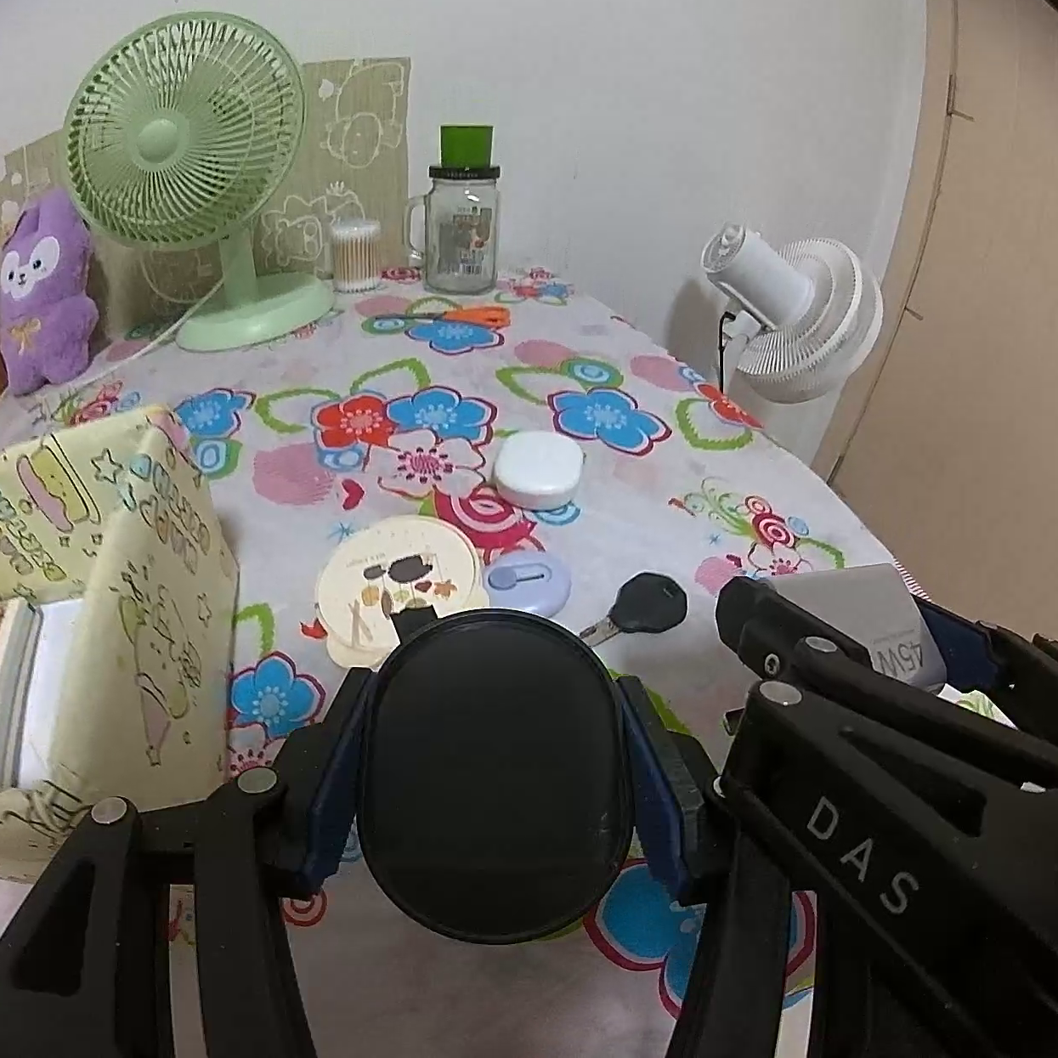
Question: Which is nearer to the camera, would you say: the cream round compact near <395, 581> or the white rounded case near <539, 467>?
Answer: Of the cream round compact near <395, 581> and the white rounded case near <539, 467>, the one in front from the camera's view is the cream round compact.

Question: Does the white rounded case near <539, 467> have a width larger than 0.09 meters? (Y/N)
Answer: N

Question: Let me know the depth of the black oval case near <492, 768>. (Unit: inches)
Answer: The distance between the lens and the black oval case near <492, 768> is 3.8 inches.

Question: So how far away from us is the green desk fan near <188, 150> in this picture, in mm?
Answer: Seen from the camera, the green desk fan near <188, 150> lies at a depth of 251 millimeters.

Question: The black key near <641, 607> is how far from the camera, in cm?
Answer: From the viewpoint of this photo, the black key near <641, 607> is 22.7 centimeters away.

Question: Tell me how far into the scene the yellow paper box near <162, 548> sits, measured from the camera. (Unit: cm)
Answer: The depth of the yellow paper box near <162, 548> is 14.4 centimeters.

